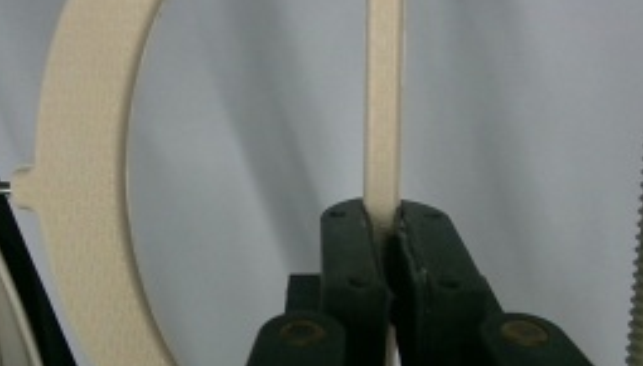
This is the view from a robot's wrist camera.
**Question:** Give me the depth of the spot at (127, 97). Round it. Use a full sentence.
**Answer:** Relative to the camera, the spot at (127, 97) sits at a depth of 9 centimeters.

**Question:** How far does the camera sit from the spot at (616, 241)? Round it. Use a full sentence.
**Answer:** Relative to the camera, the spot at (616, 241) sits at a depth of 17 centimeters.

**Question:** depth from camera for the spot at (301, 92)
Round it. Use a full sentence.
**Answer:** The spot at (301, 92) appears at a camera distance of 18 centimeters.

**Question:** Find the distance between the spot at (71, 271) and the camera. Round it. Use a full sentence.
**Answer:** By my estimate, the spot at (71, 271) is 9 centimeters from the camera.

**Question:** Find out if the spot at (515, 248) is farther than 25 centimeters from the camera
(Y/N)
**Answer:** N

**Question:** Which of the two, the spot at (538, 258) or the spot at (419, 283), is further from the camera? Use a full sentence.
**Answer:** Of the spot at (538, 258) and the spot at (419, 283), the one farther from the camera is the spot at (538, 258).

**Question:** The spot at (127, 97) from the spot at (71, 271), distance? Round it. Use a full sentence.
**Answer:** Going straight from the spot at (127, 97) to the spot at (71, 271) covers 3 centimeters.

